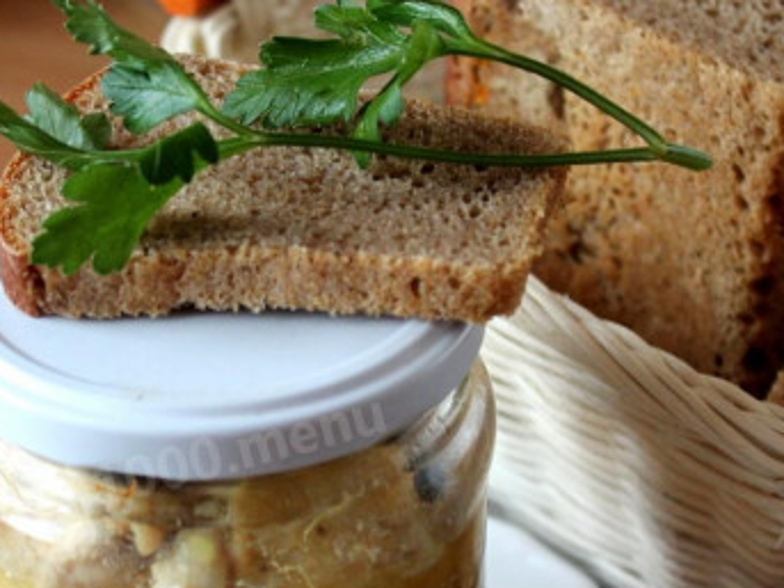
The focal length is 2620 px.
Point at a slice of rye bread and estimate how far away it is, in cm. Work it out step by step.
Location: (307, 227)
Edges: (1, 245), (554, 204)
Size in pixels = sqrt((554 - 1)**2 + (245 - 204)**2) = 555 px
Physical size ~ 9.1 cm
Depth = focal length * physical size / size in pixels = 2620 * 9.1 / 555 = 43.0 cm
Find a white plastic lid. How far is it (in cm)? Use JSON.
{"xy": [184, 380], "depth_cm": 41.1}
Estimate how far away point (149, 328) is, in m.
0.425
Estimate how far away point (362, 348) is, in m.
0.417
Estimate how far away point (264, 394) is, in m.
0.404
